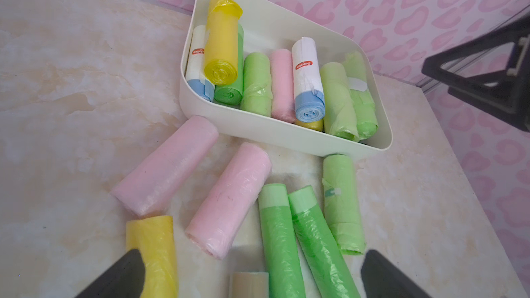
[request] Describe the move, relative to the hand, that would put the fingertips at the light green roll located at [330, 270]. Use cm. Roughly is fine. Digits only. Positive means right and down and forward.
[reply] 10, 18, 11
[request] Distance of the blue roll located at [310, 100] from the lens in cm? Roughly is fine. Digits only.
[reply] 33
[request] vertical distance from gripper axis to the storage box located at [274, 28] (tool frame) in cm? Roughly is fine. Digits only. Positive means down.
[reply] -6
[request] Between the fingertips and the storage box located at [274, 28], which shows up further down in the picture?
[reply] the fingertips
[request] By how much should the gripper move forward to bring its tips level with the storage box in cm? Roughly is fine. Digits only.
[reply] 44
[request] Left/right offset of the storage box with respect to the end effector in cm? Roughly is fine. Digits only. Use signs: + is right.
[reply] 4
